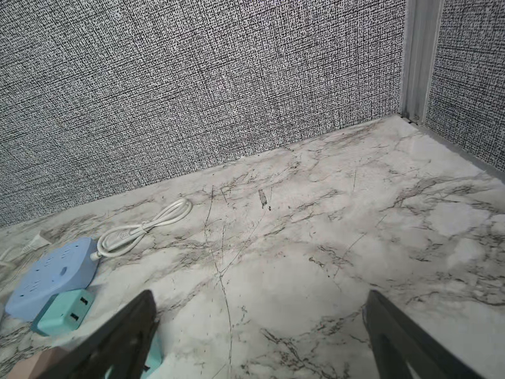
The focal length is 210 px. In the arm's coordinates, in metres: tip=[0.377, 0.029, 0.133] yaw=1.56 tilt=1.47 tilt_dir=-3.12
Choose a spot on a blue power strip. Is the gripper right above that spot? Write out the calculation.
Blue power strip: pixel (53, 275)
Spot straight below the gripper: below the picture
Error right in the picture: about -0.329 m
Error up in the picture: about 0.134 m
Picture right, in the arm's axes = (cos(yaw), sin(yaw)) = (cos(1.56), sin(1.56)) = (0.011, 1.000)
Picture up, in the arm's axes = (-sin(yaw), cos(yaw)) = (-1.000, 0.011)
Move = error right * picture right + error up * picture up = -0.329 * (0.011, 1.000) + 0.134 * (-1.000, 0.011) = (-0.138, -0.328) m
Goal = tip + move = (0.377, 0.029) + (-0.138, -0.328) = (0.239, -0.299) m
Length of the move = sqrt((-0.138)^2 + (-0.328)^2) = 0.356 m
Lined up (within 0.02 m)? 0.356 >= 0.02, so no
